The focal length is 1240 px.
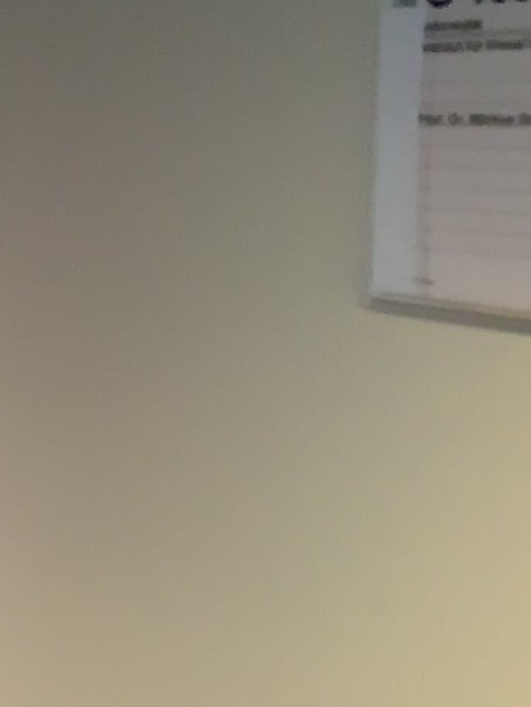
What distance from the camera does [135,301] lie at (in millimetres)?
949

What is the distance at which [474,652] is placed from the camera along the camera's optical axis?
30.5 inches

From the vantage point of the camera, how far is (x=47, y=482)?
1058 mm

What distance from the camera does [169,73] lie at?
888mm

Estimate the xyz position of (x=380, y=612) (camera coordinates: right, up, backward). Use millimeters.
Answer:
(77, -173, -822)

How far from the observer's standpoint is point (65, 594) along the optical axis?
106 cm

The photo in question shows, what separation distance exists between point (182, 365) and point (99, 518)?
17 cm

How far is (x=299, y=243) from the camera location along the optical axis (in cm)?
83

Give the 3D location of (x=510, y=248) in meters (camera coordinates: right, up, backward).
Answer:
(0.14, 0.06, -0.71)

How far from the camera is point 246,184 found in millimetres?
854

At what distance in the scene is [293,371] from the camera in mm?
848

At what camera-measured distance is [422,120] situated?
2.44ft

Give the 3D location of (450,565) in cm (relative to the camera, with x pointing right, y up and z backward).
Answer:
(12, -13, -78)
